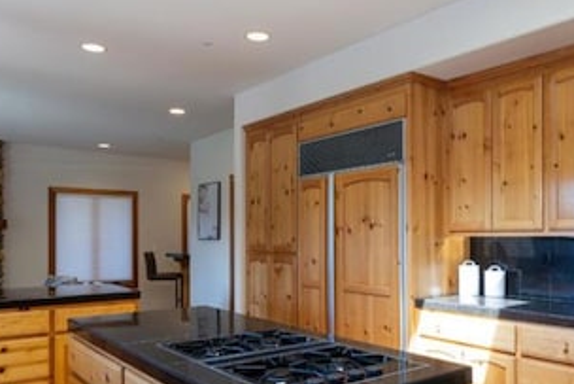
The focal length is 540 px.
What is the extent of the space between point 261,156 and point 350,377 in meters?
3.32

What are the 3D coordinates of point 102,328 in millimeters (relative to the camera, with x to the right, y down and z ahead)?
(-736, 558, 2241)

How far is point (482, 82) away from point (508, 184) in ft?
2.12

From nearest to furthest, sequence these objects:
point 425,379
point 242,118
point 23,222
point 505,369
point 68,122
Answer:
point 425,379, point 505,369, point 242,118, point 68,122, point 23,222

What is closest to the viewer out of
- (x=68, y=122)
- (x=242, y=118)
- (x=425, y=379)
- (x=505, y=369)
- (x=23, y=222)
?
(x=425, y=379)

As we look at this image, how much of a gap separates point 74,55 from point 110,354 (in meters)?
2.62

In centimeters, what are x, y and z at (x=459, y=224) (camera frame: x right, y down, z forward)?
(108, 20, 327)

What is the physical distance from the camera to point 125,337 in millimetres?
2044

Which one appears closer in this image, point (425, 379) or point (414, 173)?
point (425, 379)

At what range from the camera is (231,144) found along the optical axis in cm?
702

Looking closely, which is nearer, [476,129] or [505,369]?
[505,369]

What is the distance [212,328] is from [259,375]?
796mm

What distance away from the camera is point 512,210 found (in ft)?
9.81

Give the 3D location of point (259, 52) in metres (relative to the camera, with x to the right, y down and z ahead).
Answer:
(-0.17, -0.94, 3.82)

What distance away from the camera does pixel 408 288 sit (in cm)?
317

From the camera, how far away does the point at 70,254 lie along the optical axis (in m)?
8.33

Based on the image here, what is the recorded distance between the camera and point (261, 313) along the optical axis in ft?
14.6

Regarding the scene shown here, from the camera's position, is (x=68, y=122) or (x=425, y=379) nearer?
(x=425, y=379)

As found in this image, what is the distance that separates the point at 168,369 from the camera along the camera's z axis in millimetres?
1553

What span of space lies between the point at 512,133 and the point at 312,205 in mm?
1517

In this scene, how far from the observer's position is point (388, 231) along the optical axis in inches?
131

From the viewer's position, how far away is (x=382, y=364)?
5.04 ft

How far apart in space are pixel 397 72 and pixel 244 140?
1.89m
